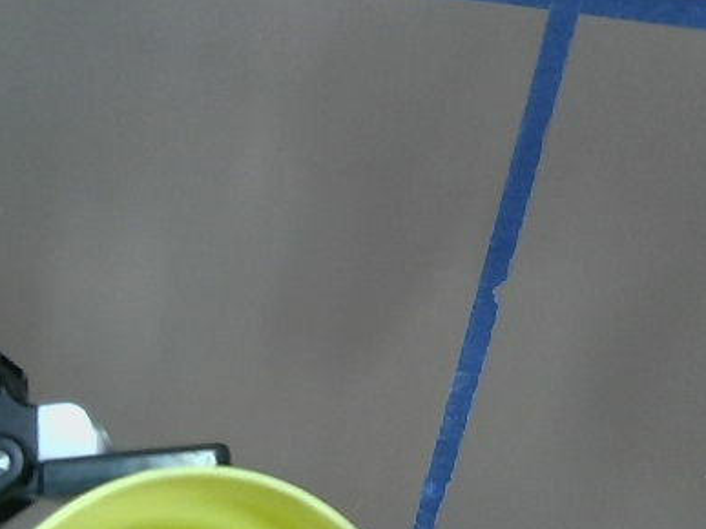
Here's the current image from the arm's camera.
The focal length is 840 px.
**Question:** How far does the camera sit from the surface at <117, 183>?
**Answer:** Approximately 385mm.

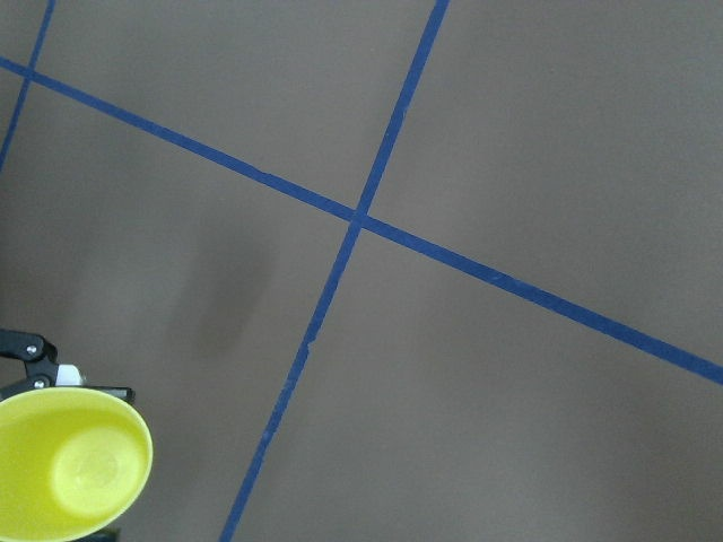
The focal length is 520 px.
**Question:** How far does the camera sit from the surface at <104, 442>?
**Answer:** Approximately 276mm.

